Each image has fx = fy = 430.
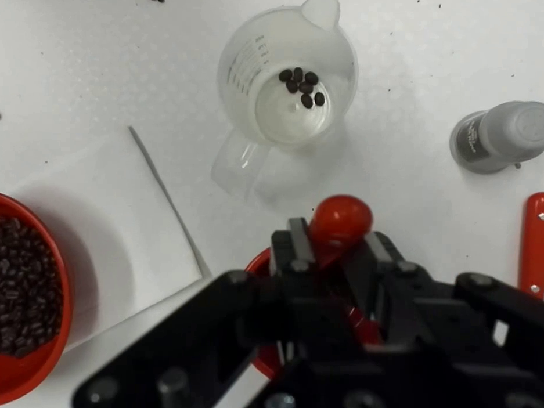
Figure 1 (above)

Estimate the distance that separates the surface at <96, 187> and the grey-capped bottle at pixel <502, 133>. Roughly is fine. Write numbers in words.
Twelve inches.
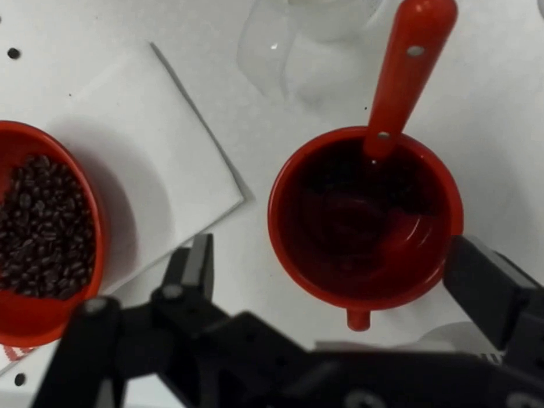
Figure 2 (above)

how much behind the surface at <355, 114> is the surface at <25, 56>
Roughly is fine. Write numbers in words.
Two inches.
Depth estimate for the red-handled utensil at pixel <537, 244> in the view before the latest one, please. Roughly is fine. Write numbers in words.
Twelve inches.
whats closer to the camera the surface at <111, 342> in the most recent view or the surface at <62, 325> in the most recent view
The surface at <111, 342> in the most recent view.
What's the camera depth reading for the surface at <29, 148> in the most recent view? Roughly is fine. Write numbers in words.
Twelve inches.
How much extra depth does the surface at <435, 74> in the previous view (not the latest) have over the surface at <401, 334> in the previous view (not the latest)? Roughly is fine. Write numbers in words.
Eight inches.
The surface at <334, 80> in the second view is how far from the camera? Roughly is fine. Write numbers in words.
Eleven inches.
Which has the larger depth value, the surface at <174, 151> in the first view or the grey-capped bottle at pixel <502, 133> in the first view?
The surface at <174, 151> in the first view.
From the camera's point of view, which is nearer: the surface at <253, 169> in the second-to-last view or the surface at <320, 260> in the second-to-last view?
The surface at <320, 260> in the second-to-last view.
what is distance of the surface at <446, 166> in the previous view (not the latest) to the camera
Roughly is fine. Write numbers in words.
Thirteen inches.
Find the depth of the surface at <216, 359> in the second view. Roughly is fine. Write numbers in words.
Four inches.
